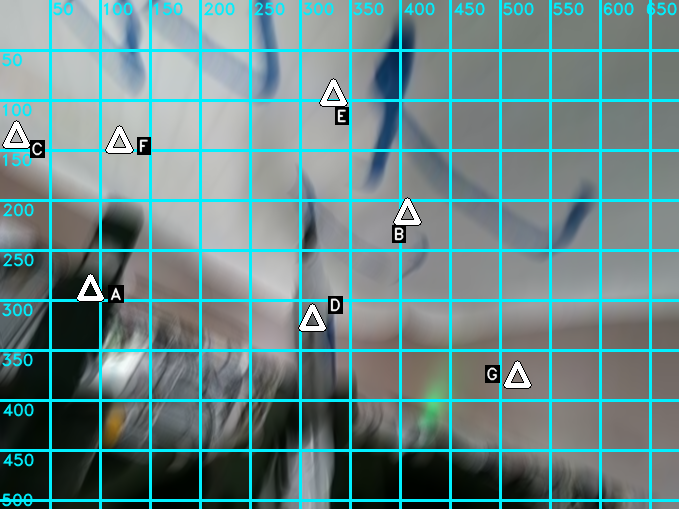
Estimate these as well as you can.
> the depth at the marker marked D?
5.2 inches
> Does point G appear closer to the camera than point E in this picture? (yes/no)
no
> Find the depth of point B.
4.3 inches
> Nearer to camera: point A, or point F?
point F
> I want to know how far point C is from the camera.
7.2 inches
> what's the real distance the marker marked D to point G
6.4 inches
